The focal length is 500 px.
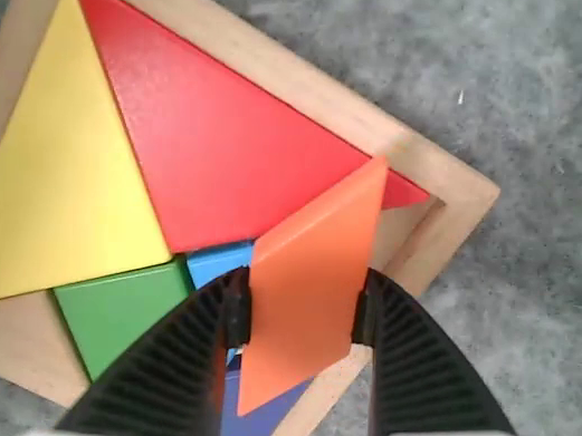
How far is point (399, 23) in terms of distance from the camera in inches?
4.63

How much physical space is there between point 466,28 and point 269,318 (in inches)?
3.29

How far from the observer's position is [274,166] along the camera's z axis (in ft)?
0.407

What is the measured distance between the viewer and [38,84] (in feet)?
0.395

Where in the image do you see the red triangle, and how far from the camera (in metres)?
(228, 139), 0.123 metres

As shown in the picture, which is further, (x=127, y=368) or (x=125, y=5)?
(x=125, y=5)

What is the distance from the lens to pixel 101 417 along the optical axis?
8.2cm

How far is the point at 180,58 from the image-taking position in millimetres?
116

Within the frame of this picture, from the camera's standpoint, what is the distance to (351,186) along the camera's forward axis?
112 mm

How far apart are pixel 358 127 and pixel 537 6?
0.050 metres

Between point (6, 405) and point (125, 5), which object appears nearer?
point (125, 5)

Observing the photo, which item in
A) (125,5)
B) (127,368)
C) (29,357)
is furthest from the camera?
(29,357)

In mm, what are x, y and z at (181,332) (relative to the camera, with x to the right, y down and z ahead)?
(-22, 23, 101)

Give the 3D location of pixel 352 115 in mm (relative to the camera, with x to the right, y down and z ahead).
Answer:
(15, -25, 119)

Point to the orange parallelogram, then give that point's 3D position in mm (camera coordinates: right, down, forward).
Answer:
[322, 241], at (7, 5, 113)

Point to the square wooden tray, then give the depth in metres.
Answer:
(460, 203), 0.124 metres

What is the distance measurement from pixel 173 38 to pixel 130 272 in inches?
2.43

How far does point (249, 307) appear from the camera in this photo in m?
0.116

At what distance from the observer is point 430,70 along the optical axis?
0.397 feet

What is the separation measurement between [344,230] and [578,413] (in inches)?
4.17
